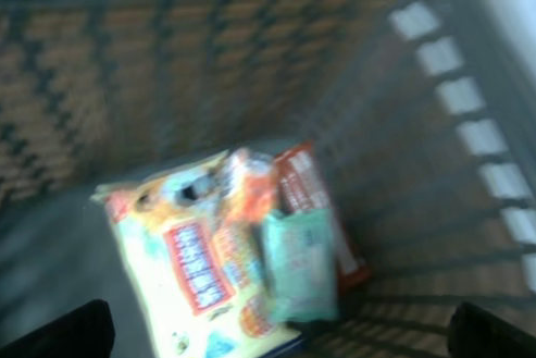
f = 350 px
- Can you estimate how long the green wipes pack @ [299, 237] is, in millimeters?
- Maybe 111 mm.
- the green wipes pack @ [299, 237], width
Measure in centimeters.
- It measures about 7.7 cm.
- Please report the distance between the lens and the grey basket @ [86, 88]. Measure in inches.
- The depth is 9.3 in.
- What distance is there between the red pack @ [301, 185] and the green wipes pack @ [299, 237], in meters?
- roughly 0.068 m
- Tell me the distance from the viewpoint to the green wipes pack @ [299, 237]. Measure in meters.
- I'd say 0.379 m.
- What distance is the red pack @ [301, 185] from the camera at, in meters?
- That's 0.416 m.
